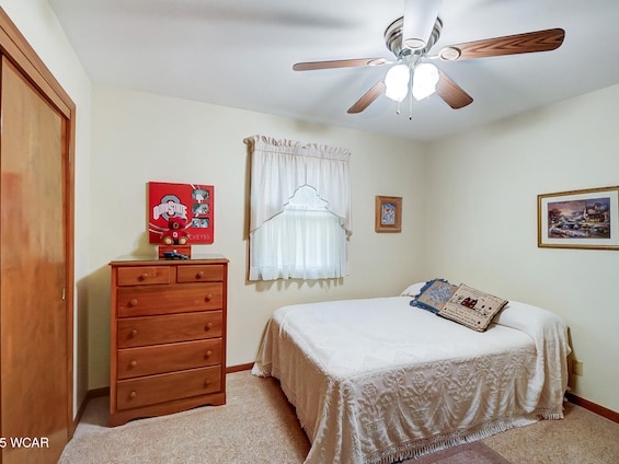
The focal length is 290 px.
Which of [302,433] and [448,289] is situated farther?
[448,289]

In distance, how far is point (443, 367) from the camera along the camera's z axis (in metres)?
1.75

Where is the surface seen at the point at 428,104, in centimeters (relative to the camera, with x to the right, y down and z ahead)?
(106, -113, 257)

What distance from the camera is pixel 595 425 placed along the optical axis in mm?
2016

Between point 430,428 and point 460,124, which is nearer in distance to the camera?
point 430,428

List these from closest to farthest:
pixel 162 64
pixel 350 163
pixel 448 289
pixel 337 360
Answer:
pixel 337 360
pixel 162 64
pixel 448 289
pixel 350 163

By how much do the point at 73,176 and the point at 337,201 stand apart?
2.18m

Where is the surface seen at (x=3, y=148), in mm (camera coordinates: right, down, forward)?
(-1195, -328, 1181)

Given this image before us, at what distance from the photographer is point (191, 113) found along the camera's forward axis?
8.69ft

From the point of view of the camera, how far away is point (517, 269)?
2.69 m

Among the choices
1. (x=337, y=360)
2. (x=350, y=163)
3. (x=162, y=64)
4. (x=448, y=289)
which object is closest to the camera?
(x=337, y=360)

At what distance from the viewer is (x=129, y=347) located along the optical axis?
79.5 inches

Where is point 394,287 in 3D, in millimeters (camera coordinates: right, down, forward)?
(1045, 676, 3557)

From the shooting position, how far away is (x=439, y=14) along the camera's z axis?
1.49m

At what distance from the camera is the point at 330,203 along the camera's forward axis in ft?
10.2

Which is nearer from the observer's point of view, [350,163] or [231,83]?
[231,83]

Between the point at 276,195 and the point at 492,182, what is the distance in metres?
2.18

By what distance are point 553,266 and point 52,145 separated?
364cm

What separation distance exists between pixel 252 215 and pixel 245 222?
0.39 feet

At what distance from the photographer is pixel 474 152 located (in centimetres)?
311

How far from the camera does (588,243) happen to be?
7.31 ft

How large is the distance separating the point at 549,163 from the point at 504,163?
39 cm

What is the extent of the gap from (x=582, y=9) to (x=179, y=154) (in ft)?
9.18
